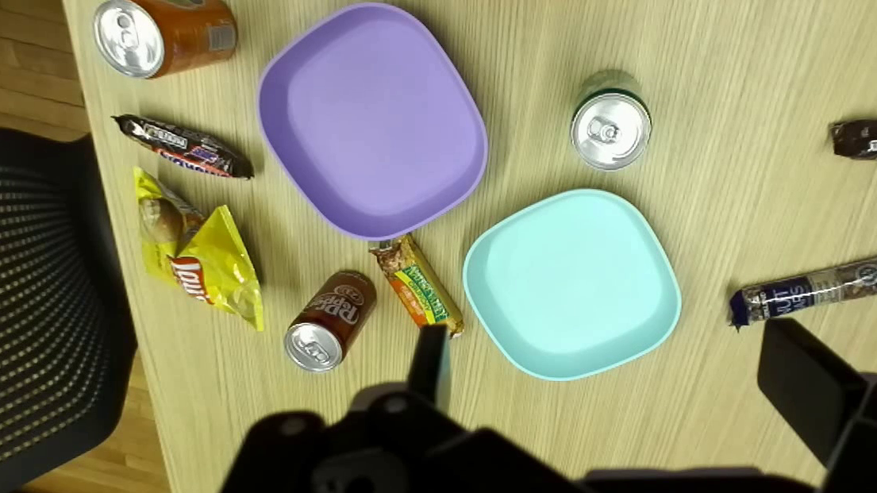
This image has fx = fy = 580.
The breadth of the purple plate at <373, 125> is about 18 centimetres.
Measured from the camera, the purple plate at <373, 125> is 52 centimetres away.
